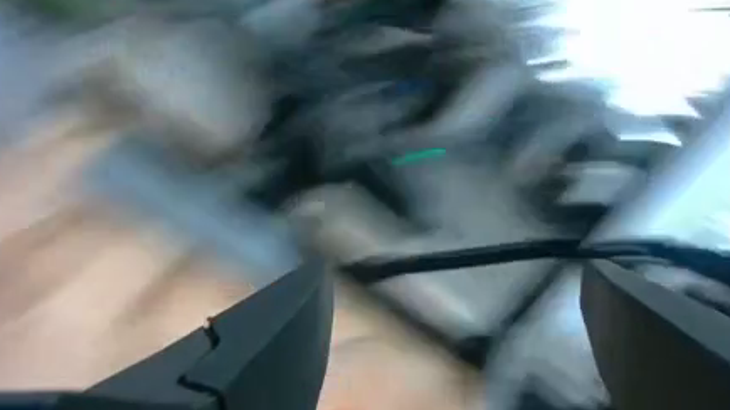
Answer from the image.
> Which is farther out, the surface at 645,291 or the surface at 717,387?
the surface at 645,291
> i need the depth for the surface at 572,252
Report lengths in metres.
0.704 m
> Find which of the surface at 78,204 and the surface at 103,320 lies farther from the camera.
the surface at 78,204
